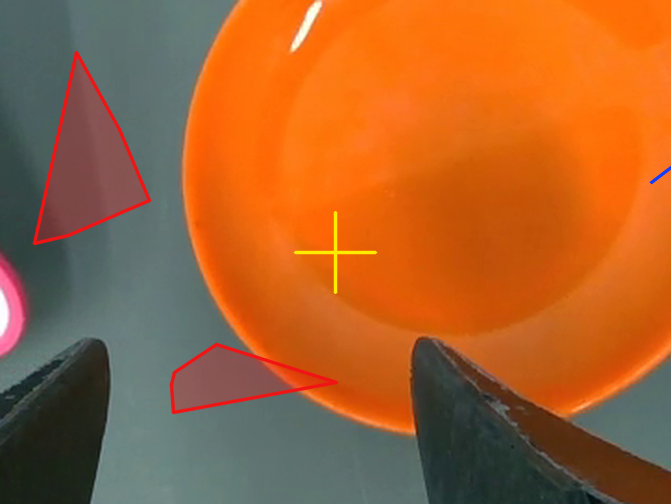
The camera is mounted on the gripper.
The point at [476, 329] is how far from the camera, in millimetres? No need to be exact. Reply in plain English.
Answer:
Somewhere near 203 millimeters.
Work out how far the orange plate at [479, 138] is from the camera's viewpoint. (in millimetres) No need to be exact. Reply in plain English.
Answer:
It's 210 millimeters away.
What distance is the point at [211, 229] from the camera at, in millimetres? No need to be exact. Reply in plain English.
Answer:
Estimated at 216 millimeters.
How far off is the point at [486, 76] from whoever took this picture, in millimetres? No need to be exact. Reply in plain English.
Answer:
Somewhere near 208 millimeters.
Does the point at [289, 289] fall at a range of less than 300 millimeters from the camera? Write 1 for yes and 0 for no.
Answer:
1
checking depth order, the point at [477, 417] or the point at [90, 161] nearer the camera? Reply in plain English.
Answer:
Going with the point at [477, 417].
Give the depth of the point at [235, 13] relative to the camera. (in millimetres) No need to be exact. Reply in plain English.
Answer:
I'd estimate 218 millimeters.
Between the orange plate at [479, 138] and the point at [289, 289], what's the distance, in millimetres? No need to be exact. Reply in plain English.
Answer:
approx 70 millimeters
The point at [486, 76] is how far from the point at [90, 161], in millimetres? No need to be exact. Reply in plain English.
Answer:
They're about 151 millimeters apart.
